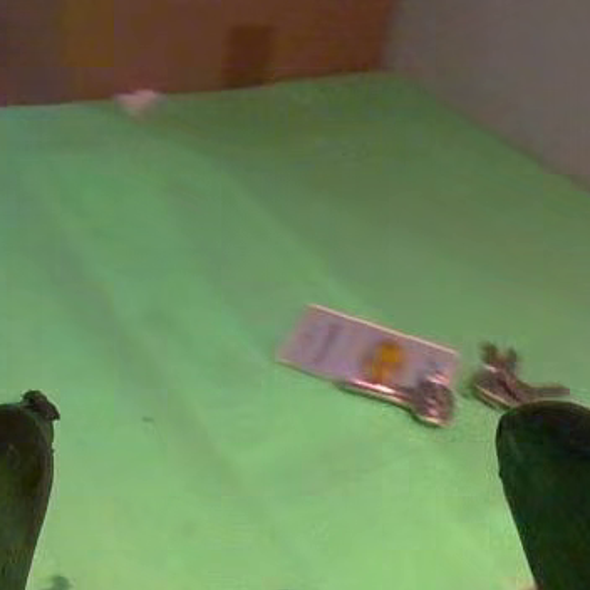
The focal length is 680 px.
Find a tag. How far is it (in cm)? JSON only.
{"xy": [334, 346], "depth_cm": 37.5}
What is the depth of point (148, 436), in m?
0.32
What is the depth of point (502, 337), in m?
0.40
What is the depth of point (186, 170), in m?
0.49
